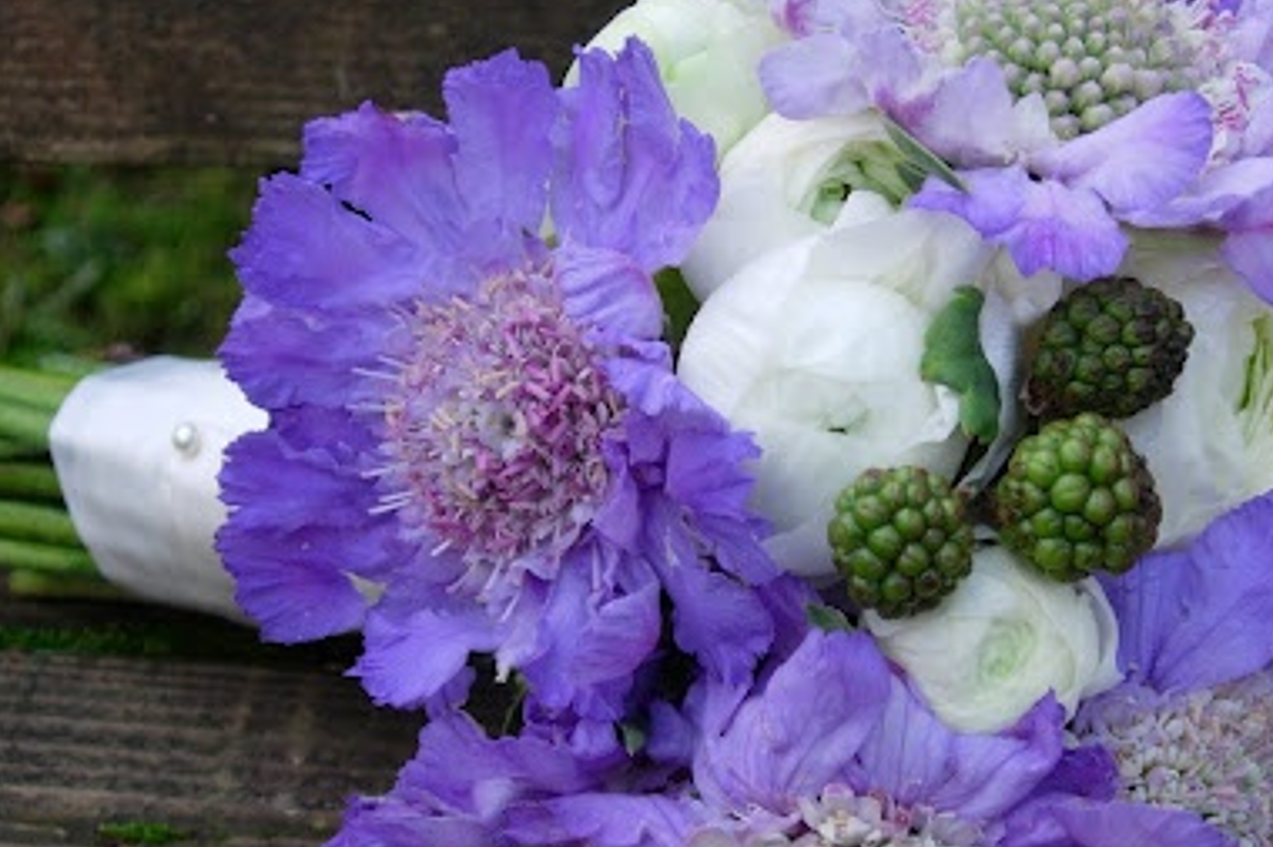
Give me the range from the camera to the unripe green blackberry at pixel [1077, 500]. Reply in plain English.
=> The unripe green blackberry at pixel [1077, 500] lies at roughly 15.6 inches from the camera.
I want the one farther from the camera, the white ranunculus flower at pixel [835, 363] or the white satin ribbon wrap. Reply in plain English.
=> When the white ranunculus flower at pixel [835, 363] and the white satin ribbon wrap are compared by camera distance, the farther is the white satin ribbon wrap.
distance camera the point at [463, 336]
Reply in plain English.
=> The distance from the camera to the point at [463, 336] is 16.6 inches.
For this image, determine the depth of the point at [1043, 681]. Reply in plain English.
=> Relative to the camera, the point at [1043, 681] sits at a depth of 15.8 inches.
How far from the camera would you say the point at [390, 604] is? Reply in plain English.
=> The distance from the camera to the point at [390, 604] is 16.9 inches.
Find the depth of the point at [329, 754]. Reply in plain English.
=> The picture puts the point at [329, 754] at a depth of 20.4 inches.
